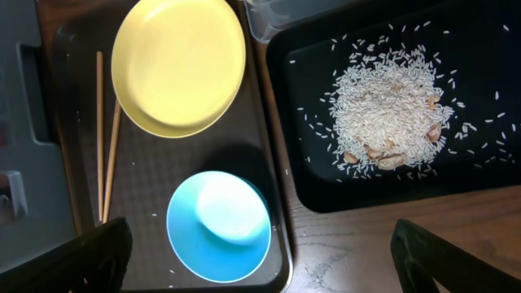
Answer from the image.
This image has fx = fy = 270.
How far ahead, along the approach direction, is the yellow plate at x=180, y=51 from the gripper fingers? 11.1 in
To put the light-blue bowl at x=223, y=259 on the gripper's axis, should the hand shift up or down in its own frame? down
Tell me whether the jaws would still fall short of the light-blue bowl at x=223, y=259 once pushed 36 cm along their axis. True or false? false
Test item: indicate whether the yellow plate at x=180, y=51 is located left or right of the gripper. left
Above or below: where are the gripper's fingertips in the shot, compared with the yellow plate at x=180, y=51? below
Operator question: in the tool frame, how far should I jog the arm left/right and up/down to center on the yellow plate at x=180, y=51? 4.0 in to the left, then 1.6 in up
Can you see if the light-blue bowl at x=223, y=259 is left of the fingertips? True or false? true
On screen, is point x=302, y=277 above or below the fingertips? below
